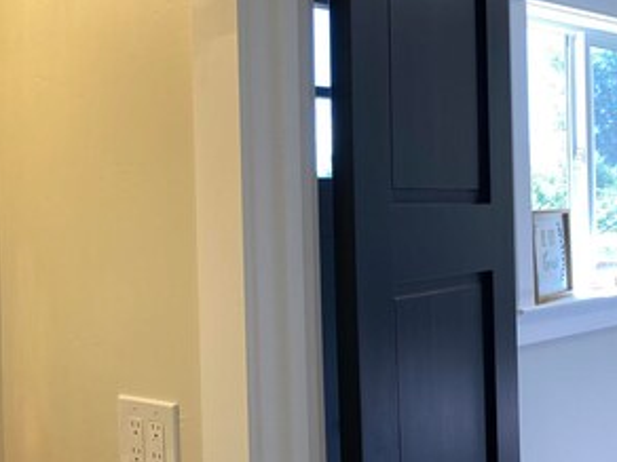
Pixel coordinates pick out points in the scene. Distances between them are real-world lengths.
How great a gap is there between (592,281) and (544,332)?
644 mm

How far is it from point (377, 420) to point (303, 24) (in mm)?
537

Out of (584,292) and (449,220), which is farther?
(584,292)

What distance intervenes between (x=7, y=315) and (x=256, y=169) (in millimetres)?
655

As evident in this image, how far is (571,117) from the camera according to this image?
339 cm

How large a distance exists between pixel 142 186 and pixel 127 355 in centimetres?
25

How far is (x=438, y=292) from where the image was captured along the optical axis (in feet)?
5.05

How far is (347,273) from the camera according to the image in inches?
51.3

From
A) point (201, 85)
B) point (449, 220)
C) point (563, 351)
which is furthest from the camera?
point (563, 351)

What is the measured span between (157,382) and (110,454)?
0.55 feet

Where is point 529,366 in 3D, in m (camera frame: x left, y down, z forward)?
(-0.61, 0.38, 2.86)

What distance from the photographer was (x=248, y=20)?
1.24m

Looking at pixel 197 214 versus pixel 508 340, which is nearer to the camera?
pixel 197 214

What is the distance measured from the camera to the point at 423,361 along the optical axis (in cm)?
149

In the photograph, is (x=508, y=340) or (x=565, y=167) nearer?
(x=508, y=340)

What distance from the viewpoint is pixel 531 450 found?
288 cm

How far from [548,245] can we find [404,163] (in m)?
1.73

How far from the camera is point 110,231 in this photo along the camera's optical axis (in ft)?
4.74

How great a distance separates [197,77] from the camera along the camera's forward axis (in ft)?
4.21

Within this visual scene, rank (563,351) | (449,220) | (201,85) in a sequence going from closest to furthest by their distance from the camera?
(201,85) → (449,220) → (563,351)

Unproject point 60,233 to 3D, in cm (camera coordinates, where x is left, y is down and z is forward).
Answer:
(40, 0, 154)

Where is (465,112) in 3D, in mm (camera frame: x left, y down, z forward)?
(-246, -189, 1619)

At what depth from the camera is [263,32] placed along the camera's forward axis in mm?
1258
